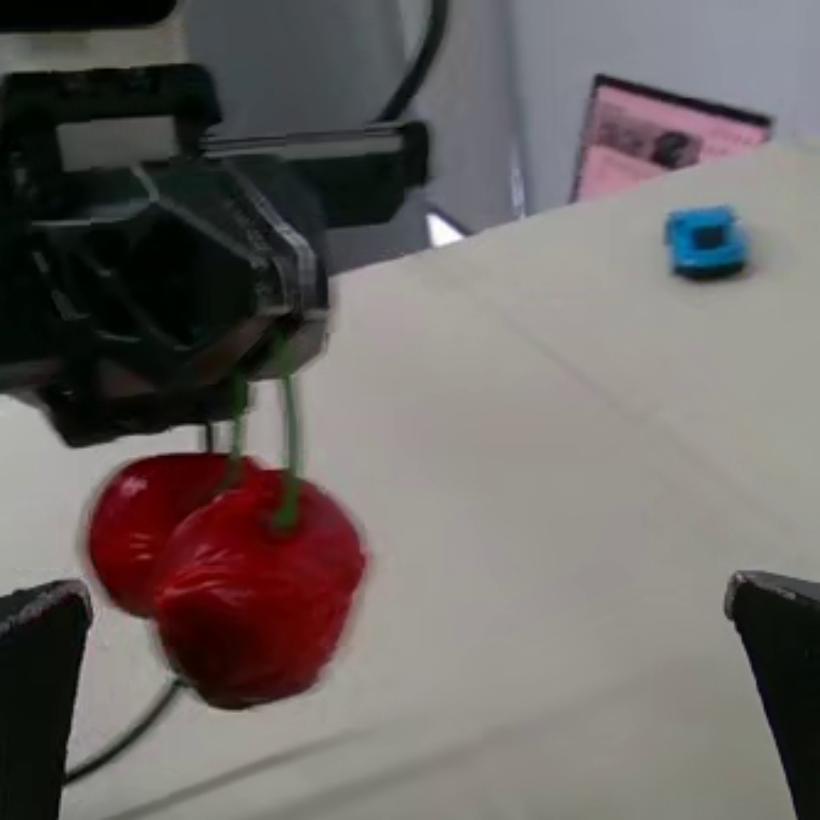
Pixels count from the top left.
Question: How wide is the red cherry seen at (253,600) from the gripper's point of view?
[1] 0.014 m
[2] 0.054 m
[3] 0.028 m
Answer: [3] 0.028 m

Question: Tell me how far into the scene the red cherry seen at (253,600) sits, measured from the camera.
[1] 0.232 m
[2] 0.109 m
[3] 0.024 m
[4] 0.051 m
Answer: [2] 0.109 m

